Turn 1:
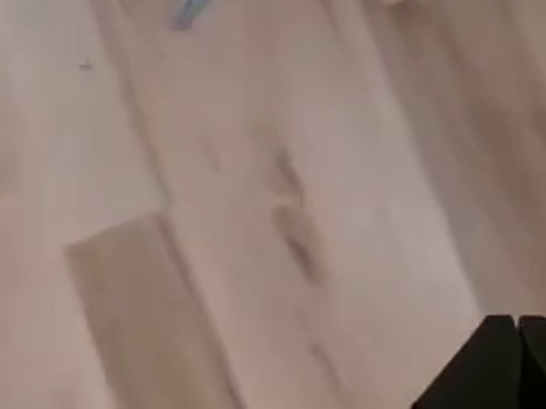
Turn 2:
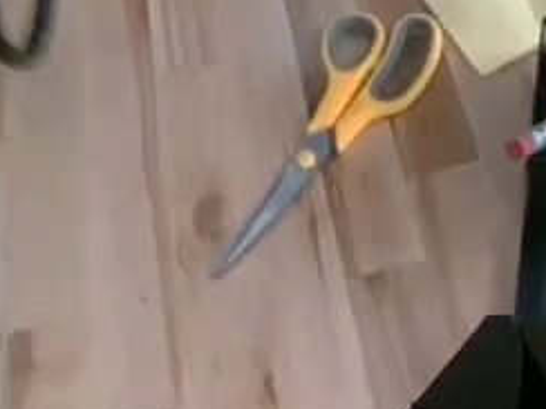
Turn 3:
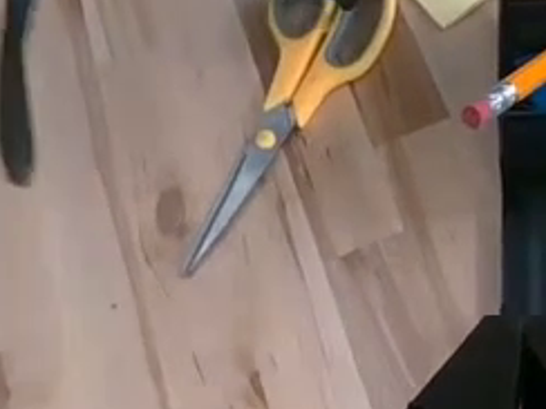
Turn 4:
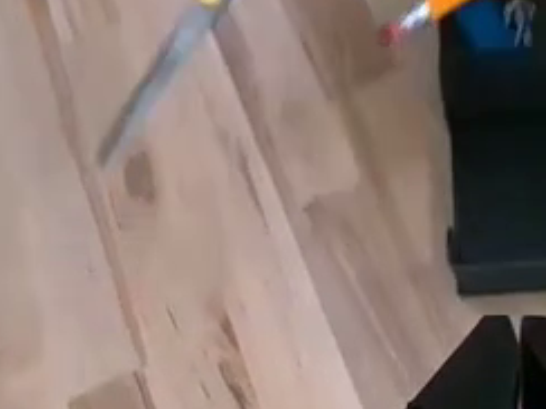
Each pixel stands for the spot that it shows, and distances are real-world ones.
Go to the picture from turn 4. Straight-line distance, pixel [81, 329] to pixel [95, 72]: 151 mm.
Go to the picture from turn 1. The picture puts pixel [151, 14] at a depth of 288 mm.
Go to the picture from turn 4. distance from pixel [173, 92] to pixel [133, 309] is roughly 123 mm
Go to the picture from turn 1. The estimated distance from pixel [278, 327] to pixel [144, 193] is 68 mm.
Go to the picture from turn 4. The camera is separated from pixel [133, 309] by 385 mm.
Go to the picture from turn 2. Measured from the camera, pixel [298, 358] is 359 mm away.
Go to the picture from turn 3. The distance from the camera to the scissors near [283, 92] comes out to 395 mm.
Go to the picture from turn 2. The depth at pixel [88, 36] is 502 mm.
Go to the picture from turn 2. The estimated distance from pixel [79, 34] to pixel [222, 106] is 118 mm.
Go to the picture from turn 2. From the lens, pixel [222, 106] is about 447 mm away.
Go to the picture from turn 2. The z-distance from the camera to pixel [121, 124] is 459 mm.
